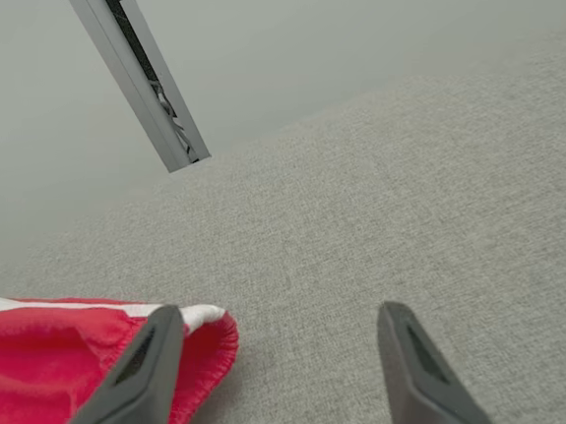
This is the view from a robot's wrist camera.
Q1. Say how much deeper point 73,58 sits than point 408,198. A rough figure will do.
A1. Approx. 37 cm.

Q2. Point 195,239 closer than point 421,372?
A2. No.

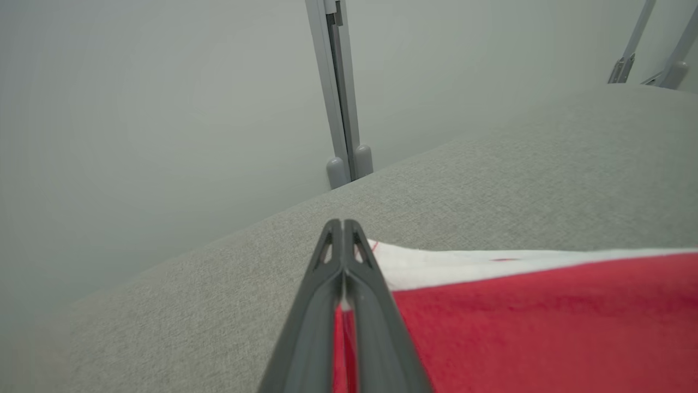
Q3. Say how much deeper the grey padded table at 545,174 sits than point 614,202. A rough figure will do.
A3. Approx. 4 cm.

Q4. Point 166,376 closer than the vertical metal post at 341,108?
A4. Yes.

